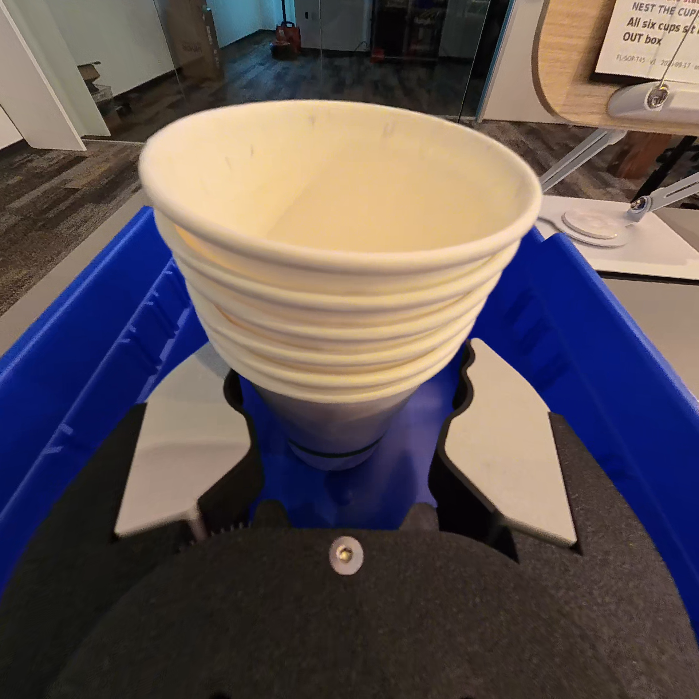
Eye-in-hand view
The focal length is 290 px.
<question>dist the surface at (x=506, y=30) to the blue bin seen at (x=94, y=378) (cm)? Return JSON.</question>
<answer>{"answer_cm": 410.1}</answer>
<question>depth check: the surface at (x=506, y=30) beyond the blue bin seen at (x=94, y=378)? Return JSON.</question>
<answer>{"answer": true}</answer>
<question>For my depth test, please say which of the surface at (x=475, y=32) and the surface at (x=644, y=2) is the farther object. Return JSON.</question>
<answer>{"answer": "surface at (x=475, y=32)"}</answer>
